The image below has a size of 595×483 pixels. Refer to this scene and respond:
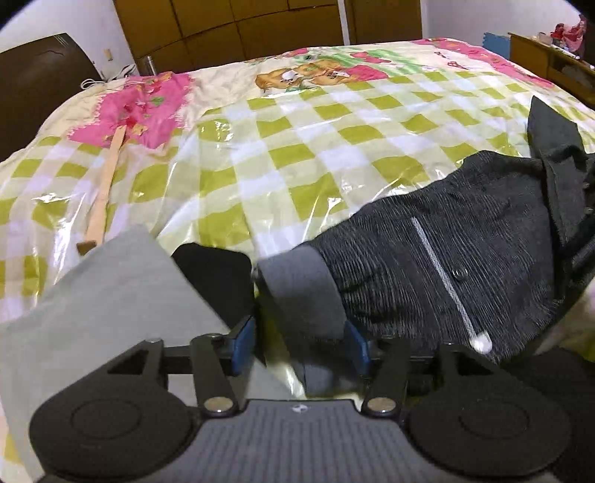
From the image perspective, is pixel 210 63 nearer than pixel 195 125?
No

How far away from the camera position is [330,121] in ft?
1.39

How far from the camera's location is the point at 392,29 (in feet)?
6.69

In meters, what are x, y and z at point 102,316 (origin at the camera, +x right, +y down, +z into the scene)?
(-0.144, 0.042, 0.164)

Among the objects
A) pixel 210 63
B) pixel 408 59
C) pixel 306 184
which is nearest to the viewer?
pixel 306 184

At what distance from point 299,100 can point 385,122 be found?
196 mm

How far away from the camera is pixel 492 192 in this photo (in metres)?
0.24

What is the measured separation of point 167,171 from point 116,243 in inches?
5.88

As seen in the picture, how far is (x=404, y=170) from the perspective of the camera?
0.999ft

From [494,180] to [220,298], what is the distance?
0.32 meters

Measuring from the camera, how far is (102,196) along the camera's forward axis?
0.35m

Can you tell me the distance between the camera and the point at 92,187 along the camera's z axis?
1.175 feet

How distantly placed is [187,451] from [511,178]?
0.38 metres

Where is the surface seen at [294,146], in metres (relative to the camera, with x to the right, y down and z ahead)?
(-0.007, -0.165, 0.386)

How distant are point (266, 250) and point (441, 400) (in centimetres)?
22.7

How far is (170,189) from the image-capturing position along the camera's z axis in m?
0.32

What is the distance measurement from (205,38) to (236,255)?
2.23m

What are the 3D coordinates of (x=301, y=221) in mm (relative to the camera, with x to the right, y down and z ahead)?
(3, -38, 284)

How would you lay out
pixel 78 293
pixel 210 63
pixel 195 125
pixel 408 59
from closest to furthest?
pixel 78 293 → pixel 195 125 → pixel 408 59 → pixel 210 63

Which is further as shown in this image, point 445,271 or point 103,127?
point 103,127

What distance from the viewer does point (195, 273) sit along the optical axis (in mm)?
232

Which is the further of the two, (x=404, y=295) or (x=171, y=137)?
(x=171, y=137)

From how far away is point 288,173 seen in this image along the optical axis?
0.34m
